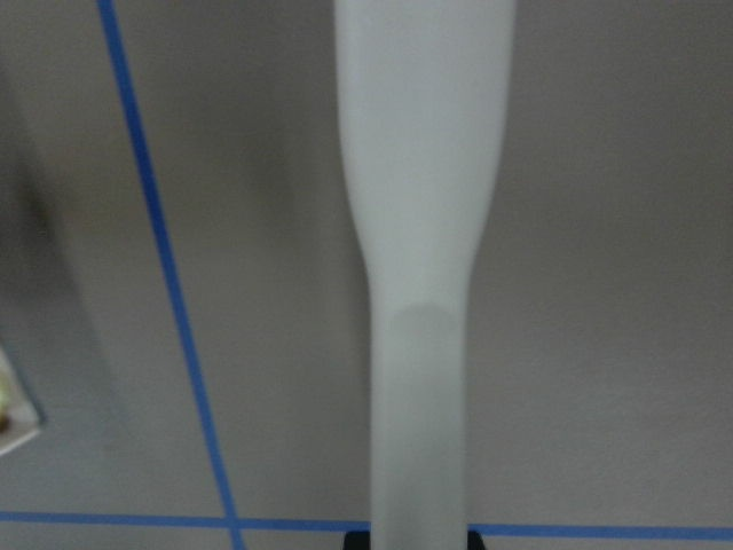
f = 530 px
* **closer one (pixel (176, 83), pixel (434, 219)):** pixel (434, 219)
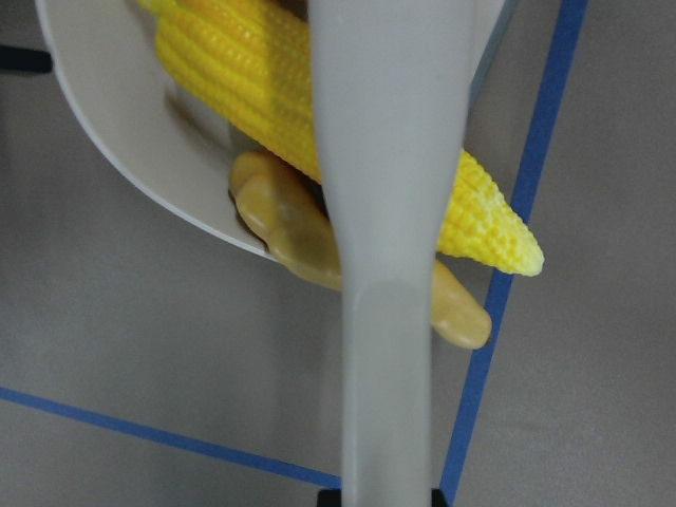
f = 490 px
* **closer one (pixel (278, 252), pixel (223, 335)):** pixel (278, 252)
